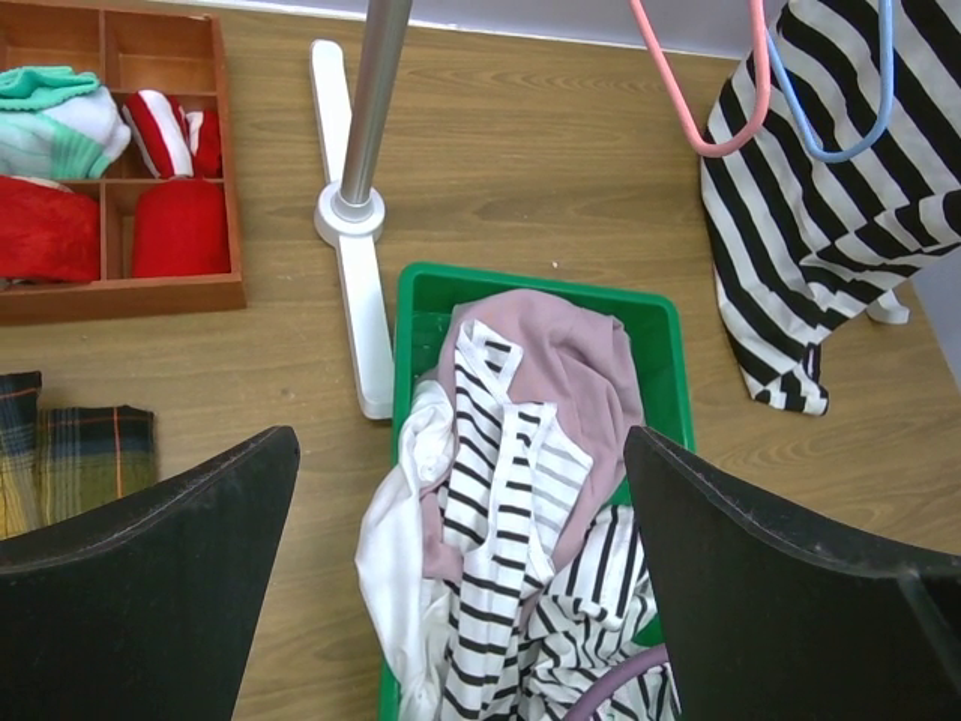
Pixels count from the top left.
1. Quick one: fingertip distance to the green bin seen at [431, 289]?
34.7 centimetres.
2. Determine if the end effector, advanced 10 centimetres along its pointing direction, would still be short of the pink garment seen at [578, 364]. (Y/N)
Y.
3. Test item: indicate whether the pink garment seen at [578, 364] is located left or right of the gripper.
Right.
